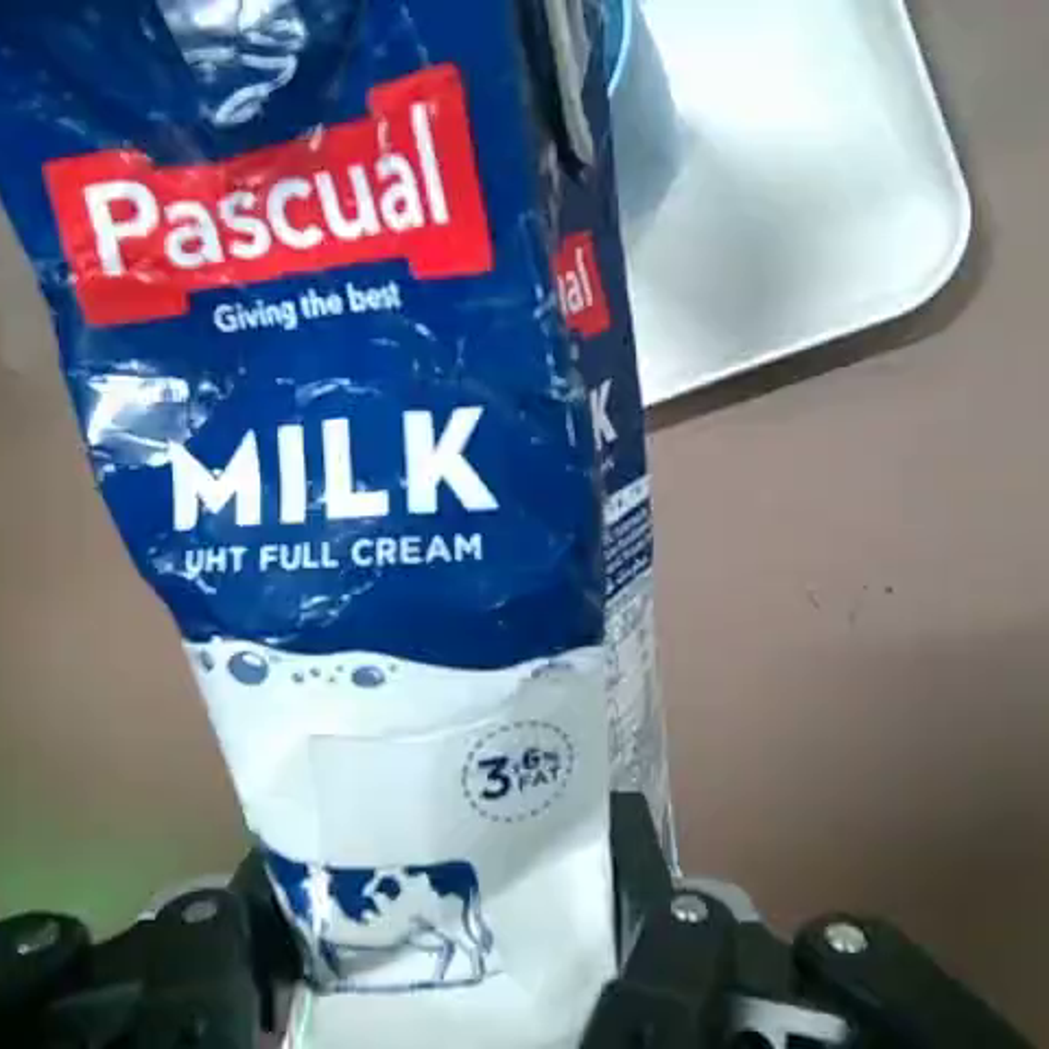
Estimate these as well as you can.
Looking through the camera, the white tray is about 13 inches away.
